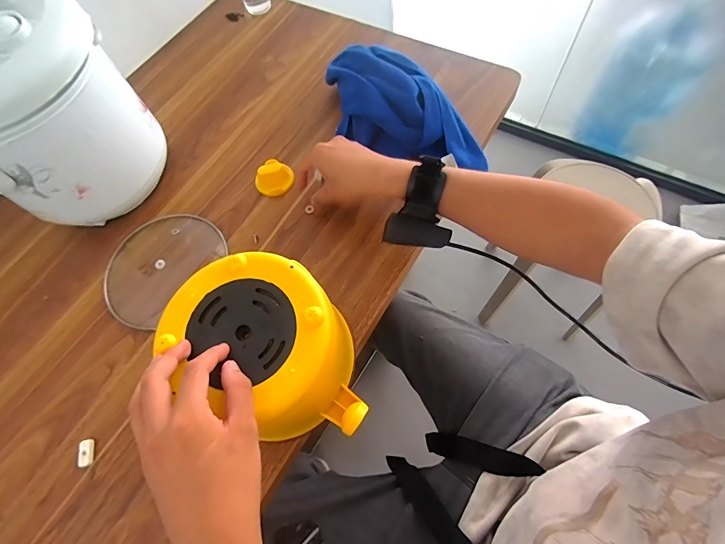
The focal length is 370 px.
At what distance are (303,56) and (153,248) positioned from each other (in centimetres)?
41.5

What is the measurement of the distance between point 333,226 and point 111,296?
11.59 inches

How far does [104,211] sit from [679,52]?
1.361 m

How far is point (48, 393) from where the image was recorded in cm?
43.3

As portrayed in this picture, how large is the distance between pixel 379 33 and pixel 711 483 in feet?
2.386

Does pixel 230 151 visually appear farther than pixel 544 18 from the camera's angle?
No

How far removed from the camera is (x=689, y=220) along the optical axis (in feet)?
3.950

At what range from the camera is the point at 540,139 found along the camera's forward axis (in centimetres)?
139.0

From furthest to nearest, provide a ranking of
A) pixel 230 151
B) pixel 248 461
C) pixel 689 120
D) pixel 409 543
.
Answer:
pixel 689 120
pixel 230 151
pixel 409 543
pixel 248 461

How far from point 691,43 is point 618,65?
16.5 centimetres

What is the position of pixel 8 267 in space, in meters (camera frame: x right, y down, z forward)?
(-0.502, -0.006, 0.529)

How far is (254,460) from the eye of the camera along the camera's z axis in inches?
10.22

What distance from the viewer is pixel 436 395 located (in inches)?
22.96

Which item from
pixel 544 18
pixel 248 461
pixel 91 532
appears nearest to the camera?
pixel 248 461

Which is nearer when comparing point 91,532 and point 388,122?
point 91,532

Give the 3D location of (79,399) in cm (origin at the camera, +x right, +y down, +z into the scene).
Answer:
(-32.5, 14.6, 42.8)

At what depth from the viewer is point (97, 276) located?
0.492 metres

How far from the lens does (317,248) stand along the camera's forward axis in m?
0.482

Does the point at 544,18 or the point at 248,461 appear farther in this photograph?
the point at 544,18

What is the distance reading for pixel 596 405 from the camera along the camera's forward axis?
0.528 m

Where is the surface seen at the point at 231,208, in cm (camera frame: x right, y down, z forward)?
(-18.3, -8.9, 52.0)

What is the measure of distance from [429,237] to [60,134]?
41.1 cm

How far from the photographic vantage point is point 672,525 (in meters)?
0.228
